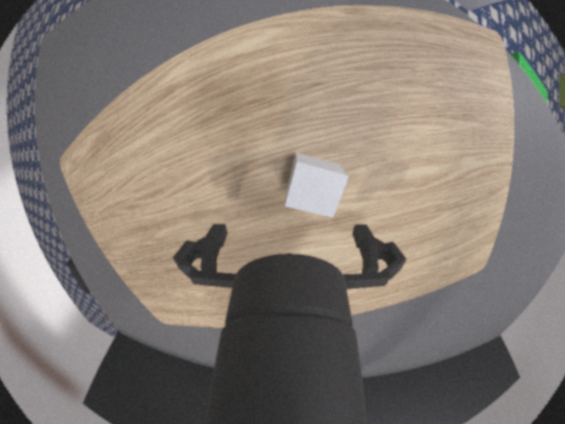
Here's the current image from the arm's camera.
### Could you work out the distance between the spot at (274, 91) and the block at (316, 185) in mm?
Best guess: 74 mm.

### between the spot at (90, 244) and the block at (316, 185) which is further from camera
That would be the spot at (90, 244).

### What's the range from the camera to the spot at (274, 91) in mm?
Close to 128 mm.

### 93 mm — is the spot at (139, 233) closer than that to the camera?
No.

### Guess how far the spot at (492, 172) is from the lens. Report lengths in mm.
Around 135 mm.

